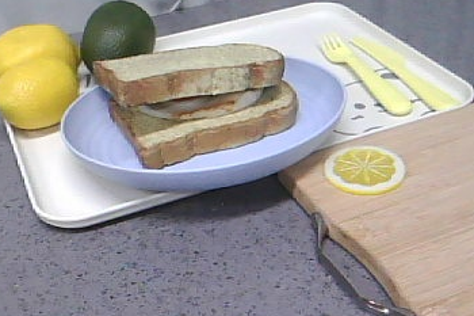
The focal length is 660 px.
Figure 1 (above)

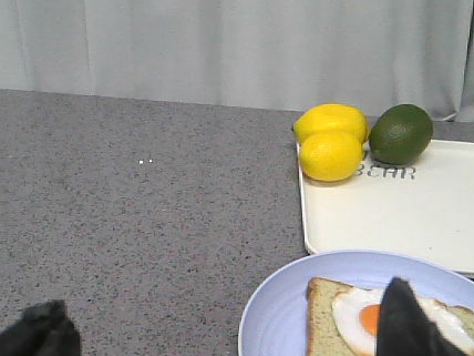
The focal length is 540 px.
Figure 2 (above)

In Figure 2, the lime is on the right.
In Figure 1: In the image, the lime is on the left.
